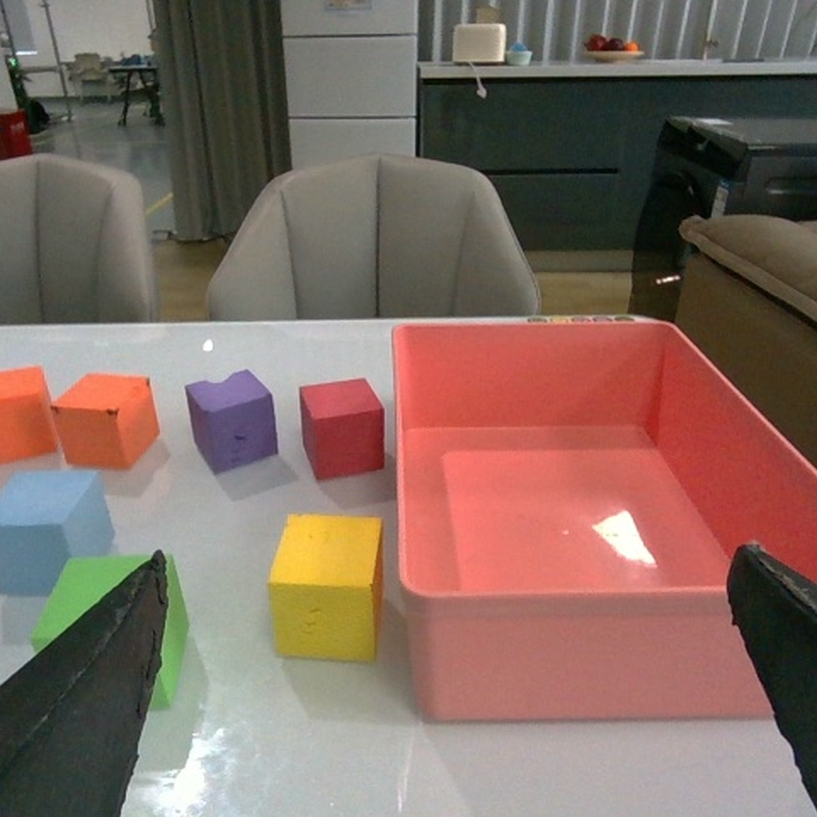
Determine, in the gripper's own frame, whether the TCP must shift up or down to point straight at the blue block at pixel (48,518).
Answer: down
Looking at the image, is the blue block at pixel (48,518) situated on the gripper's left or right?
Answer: left
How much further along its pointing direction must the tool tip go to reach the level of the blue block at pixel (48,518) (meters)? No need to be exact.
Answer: 0.26
